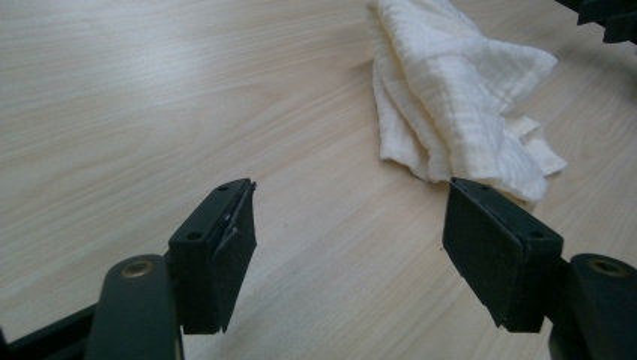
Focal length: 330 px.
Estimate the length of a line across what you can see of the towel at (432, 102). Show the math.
Actual size ~ 10.7 cm
Opposite edges: (378, 107), (526, 95)
Size in pixels = sqrt((526 - 378)**2 + (107 - 95)**2) = 148 px
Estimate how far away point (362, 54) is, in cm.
27.7
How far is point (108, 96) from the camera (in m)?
0.190
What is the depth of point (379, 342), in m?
0.142
